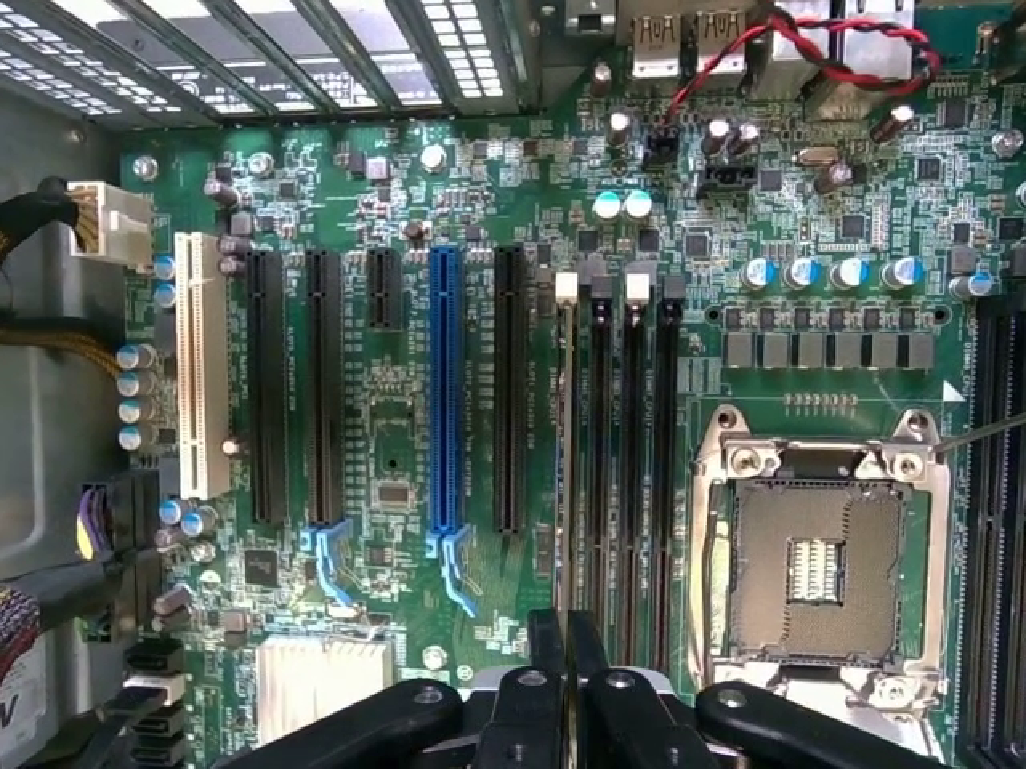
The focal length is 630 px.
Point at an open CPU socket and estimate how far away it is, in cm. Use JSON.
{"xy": [810, 553], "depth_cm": 19.6}
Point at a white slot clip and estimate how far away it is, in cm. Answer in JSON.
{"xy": [565, 289], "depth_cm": 18.3}
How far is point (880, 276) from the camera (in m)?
0.19
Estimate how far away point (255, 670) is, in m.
0.22
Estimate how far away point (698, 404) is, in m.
0.20
